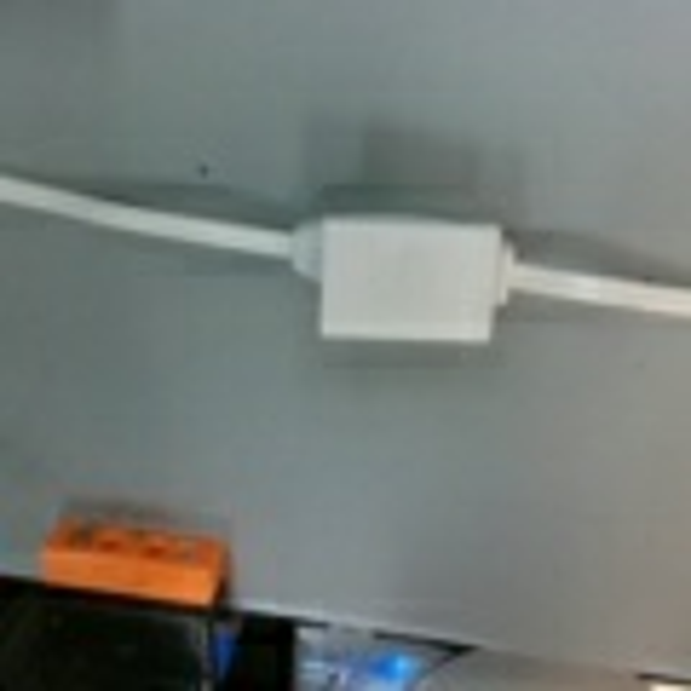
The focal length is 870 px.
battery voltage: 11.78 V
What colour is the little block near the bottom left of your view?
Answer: The little block is orange.
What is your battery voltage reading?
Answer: 11.78 V
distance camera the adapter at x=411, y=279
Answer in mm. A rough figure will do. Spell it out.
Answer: Two hundred fifteen millimetres
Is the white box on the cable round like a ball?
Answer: No, it's rectangular.
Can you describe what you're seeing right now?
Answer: A white cable with a rectangular box in its middle runs across a plain grey surface, with a small block near the surface's edge and a dark, cluttered area beyond it.
